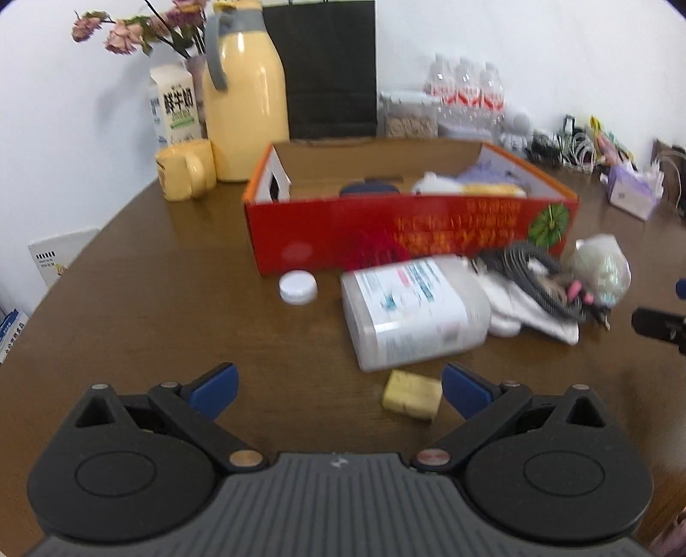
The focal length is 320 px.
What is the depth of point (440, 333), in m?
0.175
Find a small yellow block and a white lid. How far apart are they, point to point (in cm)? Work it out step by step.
Small yellow block: at (412, 394), depth: about 16.6 cm
White lid: at (298, 288), depth: about 24.6 cm
Offset across the image: about 9.2 cm
Depth offset = 24.6 - 16.6 = 8.0 cm
Total distance = sqrt(offset across the image^2 + depth offset^2) = sqrt(9.2^2 + 8.0^2) = 12.2 cm
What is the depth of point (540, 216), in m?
0.260
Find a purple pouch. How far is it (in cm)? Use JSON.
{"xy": [489, 172], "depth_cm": 41.1}
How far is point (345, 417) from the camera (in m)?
0.170
